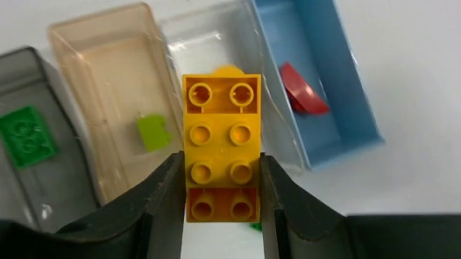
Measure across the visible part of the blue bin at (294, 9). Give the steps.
Physical size ≈ 8.0 cm
Edges: (267, 82), (351, 53)
Apparent size = √((351 − 267)² + (82 − 53)²) = 89 px
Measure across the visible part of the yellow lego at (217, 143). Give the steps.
Physical size ≈ 3.1 cm
Edges: (184, 143), (259, 143)
Apparent size = 259 − 184 = 75 px
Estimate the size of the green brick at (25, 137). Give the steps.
Physical size ≈ 4.8 cm
Edges: (14, 111), (37, 162)
Apparent size = √((37 − 14)² + (162 − 111)²) = 56 px
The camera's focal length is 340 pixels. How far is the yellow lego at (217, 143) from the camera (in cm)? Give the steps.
Depth = focal length × physical size / apparent size = 340 × 3.1 / 75 = 14.1 cm
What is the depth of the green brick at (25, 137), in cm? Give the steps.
Depth = focal length × physical size / apparent size = 340 × 4.8 / 56 = 29.1 cm
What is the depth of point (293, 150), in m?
0.30
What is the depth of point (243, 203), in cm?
14.4
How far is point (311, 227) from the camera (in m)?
0.07
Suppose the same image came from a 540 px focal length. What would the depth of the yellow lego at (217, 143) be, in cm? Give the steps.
Depth = focal length × physical size / apparent size = 540 × 3.1 / 75 = 22.3 cm
